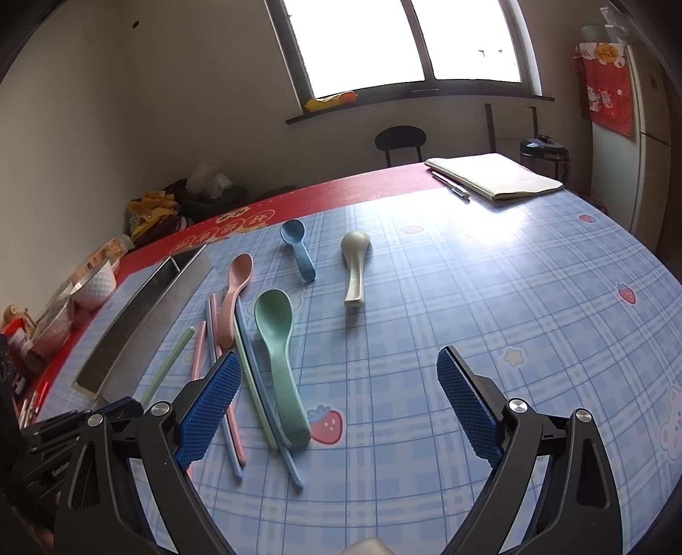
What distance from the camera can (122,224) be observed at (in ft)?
2.89

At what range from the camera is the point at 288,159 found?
3.969 ft

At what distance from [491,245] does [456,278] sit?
7.2 centimetres

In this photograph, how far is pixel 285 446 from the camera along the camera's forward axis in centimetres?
13.9

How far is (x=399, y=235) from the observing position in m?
0.31

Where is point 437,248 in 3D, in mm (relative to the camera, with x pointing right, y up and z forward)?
(110, 39, 270)

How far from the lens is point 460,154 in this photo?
1157 mm

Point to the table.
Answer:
(490, 278)

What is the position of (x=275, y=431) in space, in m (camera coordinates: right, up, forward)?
(-0.040, -0.095, 0.149)

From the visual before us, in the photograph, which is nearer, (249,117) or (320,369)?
(320,369)

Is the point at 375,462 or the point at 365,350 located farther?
the point at 365,350

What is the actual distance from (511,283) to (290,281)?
0.753 feet

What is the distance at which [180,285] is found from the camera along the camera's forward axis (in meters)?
0.31

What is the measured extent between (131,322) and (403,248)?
38.1cm

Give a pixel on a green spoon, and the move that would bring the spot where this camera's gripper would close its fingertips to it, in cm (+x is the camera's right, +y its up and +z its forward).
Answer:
(277,354), offset (-4.4, -1.5, 5.5)

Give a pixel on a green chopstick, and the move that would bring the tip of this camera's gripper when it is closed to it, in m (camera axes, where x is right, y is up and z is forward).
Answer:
(171, 363), offset (-0.176, -0.047, 0.102)

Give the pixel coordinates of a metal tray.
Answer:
[145, 316]

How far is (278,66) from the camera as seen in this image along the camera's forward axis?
0.93 m

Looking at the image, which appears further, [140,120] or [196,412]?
[140,120]

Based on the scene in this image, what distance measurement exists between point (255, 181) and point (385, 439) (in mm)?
1372

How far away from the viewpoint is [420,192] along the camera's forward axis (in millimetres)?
411
